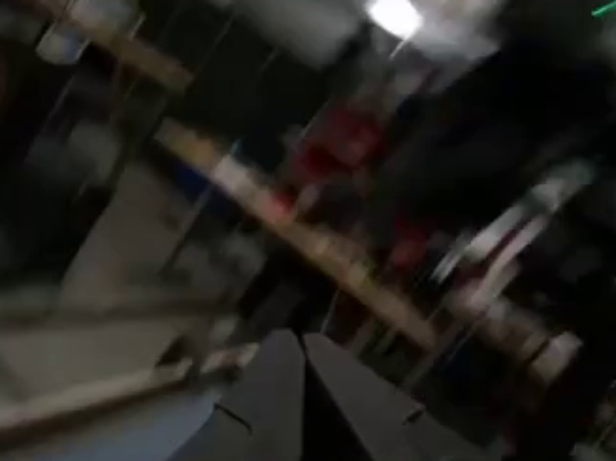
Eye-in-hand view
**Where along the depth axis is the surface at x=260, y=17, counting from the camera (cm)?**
474.1 centimetres.

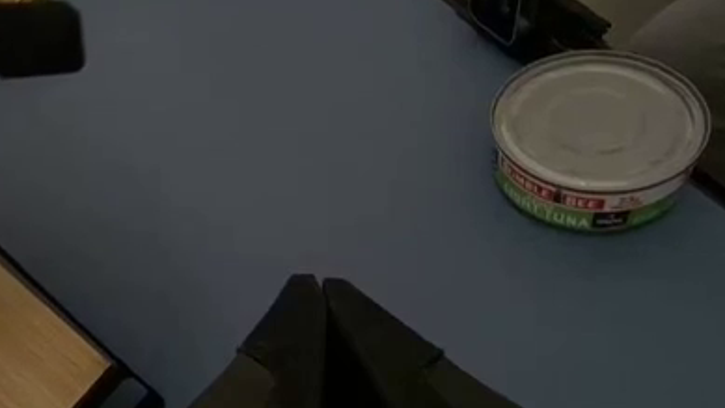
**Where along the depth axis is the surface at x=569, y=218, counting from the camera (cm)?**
28.6 centimetres.

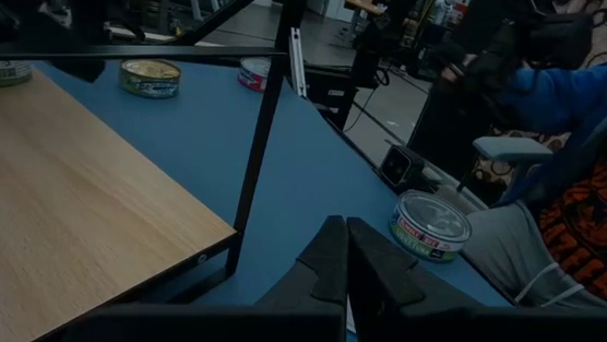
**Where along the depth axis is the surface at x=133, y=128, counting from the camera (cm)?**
45.1 centimetres.

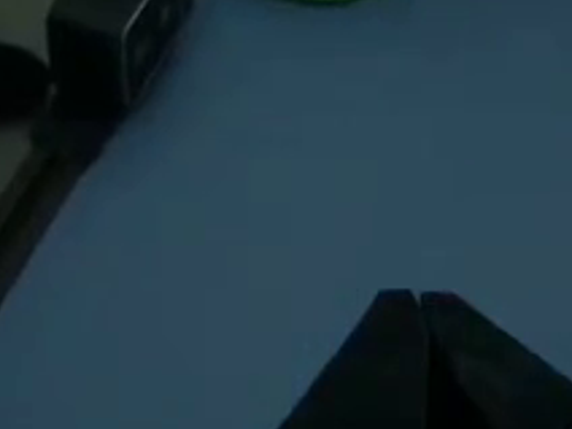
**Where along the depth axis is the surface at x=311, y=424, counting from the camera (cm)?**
7.1 centimetres.

